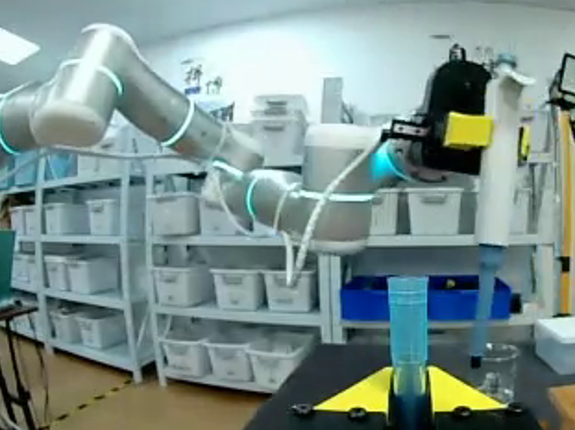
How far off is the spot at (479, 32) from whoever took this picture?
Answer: 223.4 centimetres
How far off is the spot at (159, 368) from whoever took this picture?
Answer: 236.3 centimetres
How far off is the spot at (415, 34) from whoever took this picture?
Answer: 239.0 centimetres
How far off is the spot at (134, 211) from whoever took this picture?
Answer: 267.7 centimetres
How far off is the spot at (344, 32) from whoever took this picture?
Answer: 256.3 centimetres
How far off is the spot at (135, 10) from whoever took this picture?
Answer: 261.6 centimetres
